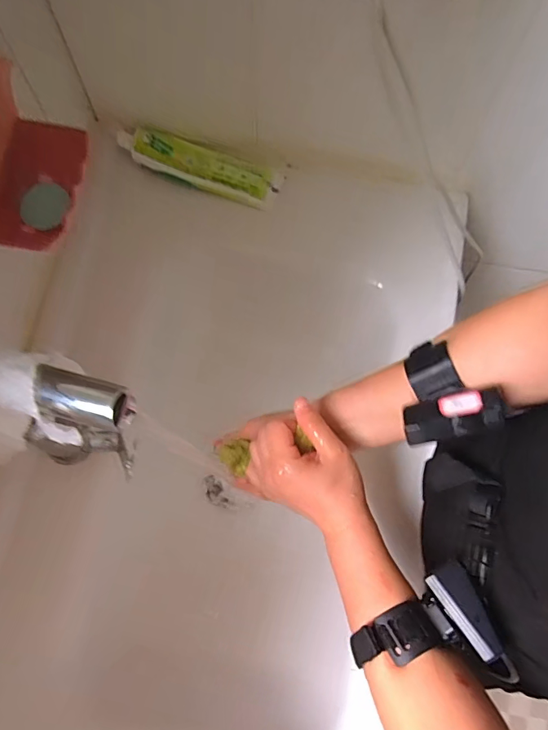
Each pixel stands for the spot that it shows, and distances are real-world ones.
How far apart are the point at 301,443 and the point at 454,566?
15.4 centimetres

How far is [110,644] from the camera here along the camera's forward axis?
500 mm

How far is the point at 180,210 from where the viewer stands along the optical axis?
619 millimetres

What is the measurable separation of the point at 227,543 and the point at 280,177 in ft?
1.620

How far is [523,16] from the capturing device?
0.474 metres

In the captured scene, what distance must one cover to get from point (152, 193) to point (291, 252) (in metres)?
0.193

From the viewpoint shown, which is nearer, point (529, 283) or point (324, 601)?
point (324, 601)

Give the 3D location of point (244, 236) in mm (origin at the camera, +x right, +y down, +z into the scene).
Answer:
(-38, -150, 606)

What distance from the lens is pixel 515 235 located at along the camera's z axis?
2.253 feet

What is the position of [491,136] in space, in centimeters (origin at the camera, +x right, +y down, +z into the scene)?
(25.2, -25.2, 58.6)

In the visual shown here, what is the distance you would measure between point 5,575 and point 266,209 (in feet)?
1.852

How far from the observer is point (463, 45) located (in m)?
0.501

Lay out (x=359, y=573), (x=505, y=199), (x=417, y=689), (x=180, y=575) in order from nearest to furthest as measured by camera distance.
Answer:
(x=417, y=689) < (x=359, y=573) < (x=180, y=575) < (x=505, y=199)

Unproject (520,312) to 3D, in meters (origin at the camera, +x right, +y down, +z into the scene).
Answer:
(0.177, -0.032, 0.337)

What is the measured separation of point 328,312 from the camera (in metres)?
0.603

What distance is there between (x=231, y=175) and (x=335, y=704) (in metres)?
0.628

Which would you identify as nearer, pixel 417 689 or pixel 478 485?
pixel 417 689

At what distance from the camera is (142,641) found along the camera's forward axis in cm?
51.1

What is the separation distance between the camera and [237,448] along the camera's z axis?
0.433m

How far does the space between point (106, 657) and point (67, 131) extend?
569 mm

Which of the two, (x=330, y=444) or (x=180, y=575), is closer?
(x=330, y=444)

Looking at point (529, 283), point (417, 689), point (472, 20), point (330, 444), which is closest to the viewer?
point (417, 689)

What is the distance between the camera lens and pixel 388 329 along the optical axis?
583 millimetres
